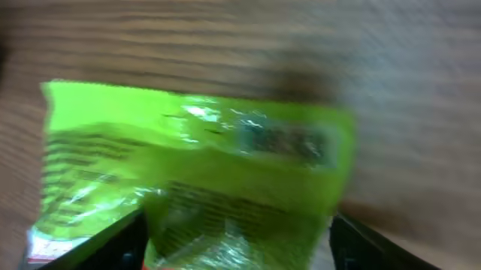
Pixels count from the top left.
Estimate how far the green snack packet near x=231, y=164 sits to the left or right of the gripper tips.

Left by 0.003m.

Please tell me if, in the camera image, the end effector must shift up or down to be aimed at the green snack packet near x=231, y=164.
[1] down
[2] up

[2]

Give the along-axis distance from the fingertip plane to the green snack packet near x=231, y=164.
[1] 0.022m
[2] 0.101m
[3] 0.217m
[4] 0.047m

[1]

